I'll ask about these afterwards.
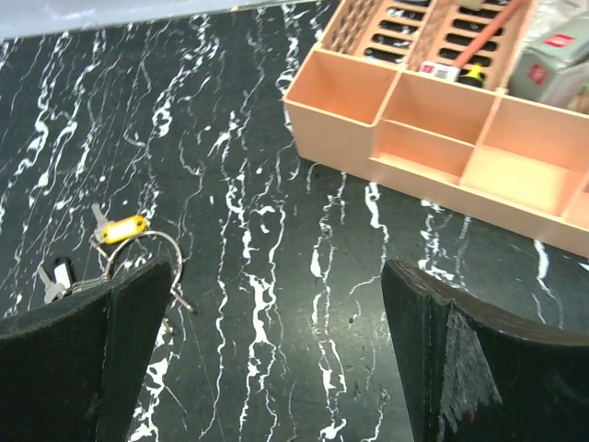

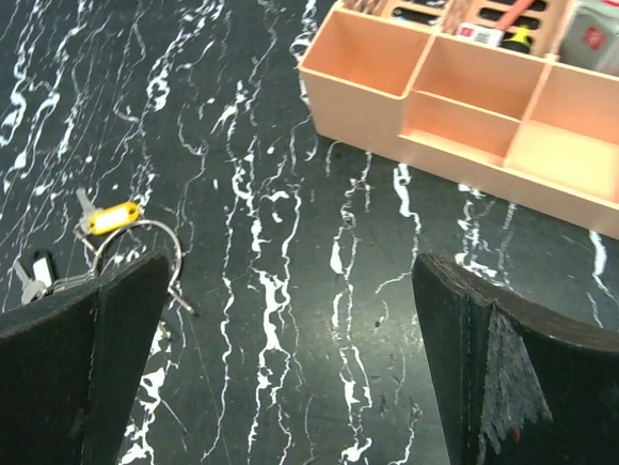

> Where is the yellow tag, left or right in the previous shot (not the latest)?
Left
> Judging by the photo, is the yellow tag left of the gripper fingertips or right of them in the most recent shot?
Left
